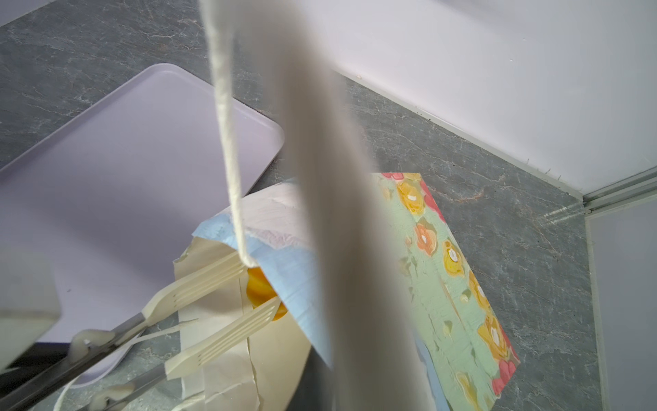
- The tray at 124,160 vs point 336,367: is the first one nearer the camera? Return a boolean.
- False
